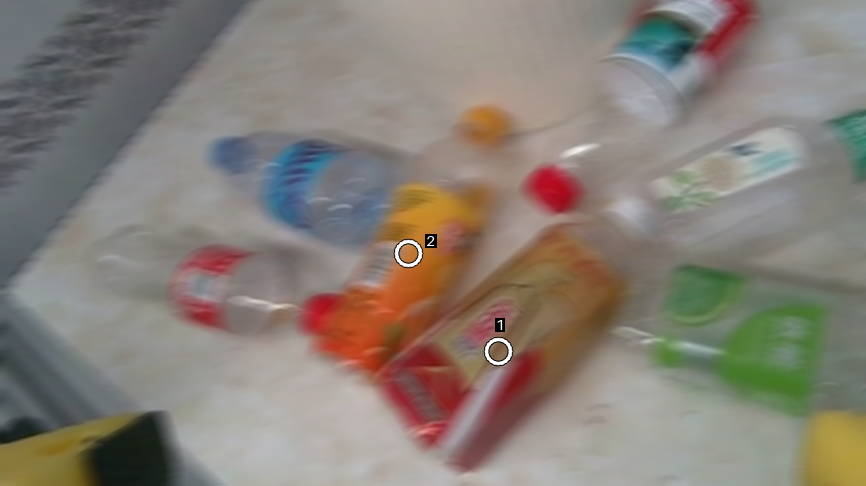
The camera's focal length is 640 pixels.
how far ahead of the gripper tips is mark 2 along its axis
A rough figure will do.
279 mm.
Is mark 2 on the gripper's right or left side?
Left.
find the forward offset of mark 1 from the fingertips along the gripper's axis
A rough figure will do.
202 mm.
